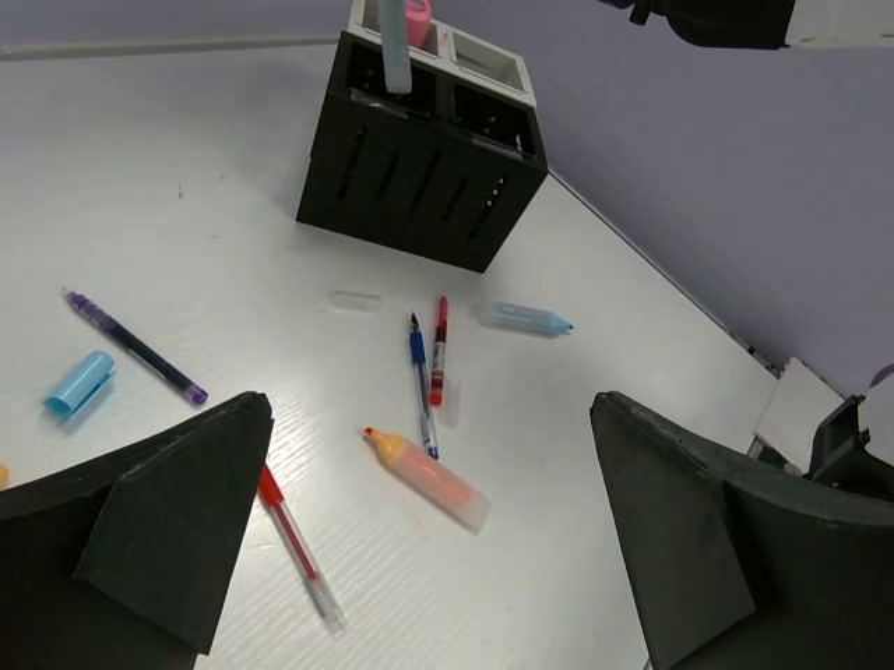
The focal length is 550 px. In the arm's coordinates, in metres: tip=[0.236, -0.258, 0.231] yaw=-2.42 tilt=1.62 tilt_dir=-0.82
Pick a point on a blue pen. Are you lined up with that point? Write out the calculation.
Blue pen: pixel (416, 345)
Spot straight below the gripper: (291, 620)
Offset right in the picture ~ 0.059 m
Offset up in the picture ~ 0.213 m
Picture right, in the arm's axes = (cos(yaw), sin(yaw)) = (cos(-2.42), sin(-2.42)) = (-0.751, -0.661)
Picture up, in the arm's axes = (-sin(yaw), cos(yaw)) = (0.661, -0.751)
Move = offset right * picture right + offset up * picture up = 0.059 * (-0.751, -0.661) + 0.213 * (0.661, -0.751) = (0.096, -0.199) m
Goal = tip + move = (0.236, -0.258) + (0.096, -0.199) = (0.332, -0.457) m
Distance to move = sqrt(0.096**2 + (-0.199)**2) = 0.221 m
Lined up (within 0.02 m)? 0.221 >= 0.02, so no
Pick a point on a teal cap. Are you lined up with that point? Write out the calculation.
Teal cap: pixel (78, 390)
Spot straight below the gripper: (291, 620)
Offset right in the picture ~ -0.145 m
Offset up in the picture ~ 0.101 m
Picture right, in the arm's axes = (cos(yaw), sin(yaw)) = (cos(-2.42), sin(-2.42)) = (-0.751, -0.661)
Picture up, in the arm's axes = (-sin(yaw), cos(yaw)) = (0.661, -0.751)
Move = offset right * picture right + offset up * picture up = -0.145 * (-0.751, -0.661) + 0.101 * (0.661, -0.751) = (0.176, 0.020) m
Goal = tip + move = (0.236, -0.258) + (0.176, 0.020) = (0.412, -0.238) m
Distance to move = sqrt(0.176**2 + 0.020**2) = 0.177 m
Lined up (within 0.02 m)? 0.177 >= 0.02, so no
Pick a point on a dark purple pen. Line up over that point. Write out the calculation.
Dark purple pen: pixel (85, 307)
Spot straight below the gripper: (291, 620)
Offset right in the picture ~ -0.170 m
Offset up in the picture ~ 0.167 m
Picture right, in the arm's axes = (cos(yaw), sin(yaw)) = (cos(-2.42), sin(-2.42)) = (-0.751, -0.661)
Picture up, in the arm's axes = (-sin(yaw), cos(yaw)) = (0.661, -0.751)
Move = offset right * picture right + offset up * picture up = -0.170 * (-0.751, -0.661) + 0.167 * (0.661, -0.751) = (0.238, -0.013) m
Goal = tip + move = (0.236, -0.258) + (0.238, -0.013) = (0.474, -0.271) m
Distance to move = sqrt(0.238**2 + (-0.013)**2) = 0.238 m
Lined up before the move (within 0.02 m)? 0.238 >= 0.02, so no
